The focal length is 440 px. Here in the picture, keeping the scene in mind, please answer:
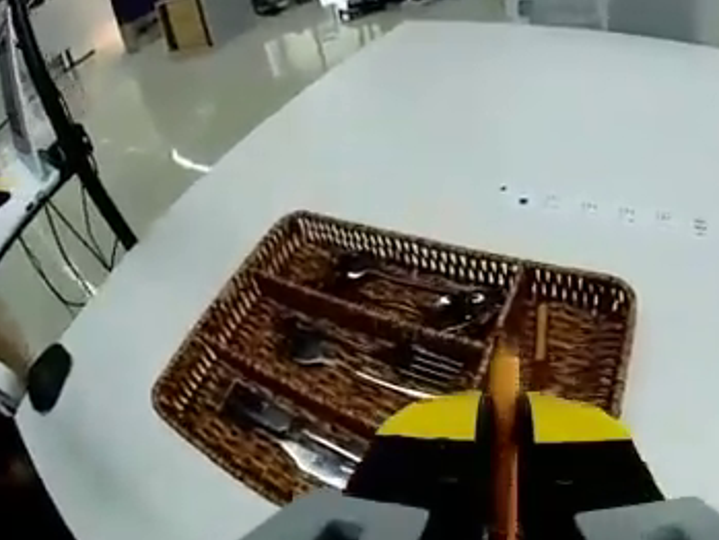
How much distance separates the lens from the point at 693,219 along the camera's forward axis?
36.3 centimetres

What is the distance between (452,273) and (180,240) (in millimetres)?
394

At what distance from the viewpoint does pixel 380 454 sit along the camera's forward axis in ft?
0.279

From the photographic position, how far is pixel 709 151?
410 mm

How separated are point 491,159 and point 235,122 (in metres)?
2.623

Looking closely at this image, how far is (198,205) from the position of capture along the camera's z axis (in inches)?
24.54

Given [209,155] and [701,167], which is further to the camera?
[209,155]

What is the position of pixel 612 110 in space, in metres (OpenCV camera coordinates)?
(0.359, -0.230, 0.517)

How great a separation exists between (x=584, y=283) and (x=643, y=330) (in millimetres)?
74

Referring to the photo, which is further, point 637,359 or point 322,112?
point 322,112

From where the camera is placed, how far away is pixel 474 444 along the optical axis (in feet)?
0.279

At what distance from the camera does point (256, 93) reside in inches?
118.94

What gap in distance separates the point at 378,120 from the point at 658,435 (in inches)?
22.31

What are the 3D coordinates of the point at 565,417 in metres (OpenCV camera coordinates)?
(0.046, 0.037, 0.091)

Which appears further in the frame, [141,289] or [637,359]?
[141,289]

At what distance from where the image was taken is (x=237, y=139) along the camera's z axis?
2.597 m

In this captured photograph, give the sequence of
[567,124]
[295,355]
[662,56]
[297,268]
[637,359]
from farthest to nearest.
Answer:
[662,56]
[567,124]
[297,268]
[295,355]
[637,359]

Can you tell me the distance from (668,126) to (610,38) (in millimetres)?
374

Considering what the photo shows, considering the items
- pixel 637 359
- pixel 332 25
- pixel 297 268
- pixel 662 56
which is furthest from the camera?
pixel 332 25

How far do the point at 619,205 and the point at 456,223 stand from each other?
7.19 inches

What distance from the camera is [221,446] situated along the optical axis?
1.172ft

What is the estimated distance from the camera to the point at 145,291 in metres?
0.536

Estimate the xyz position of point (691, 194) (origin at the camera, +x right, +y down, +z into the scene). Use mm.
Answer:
(371, -77, 381)
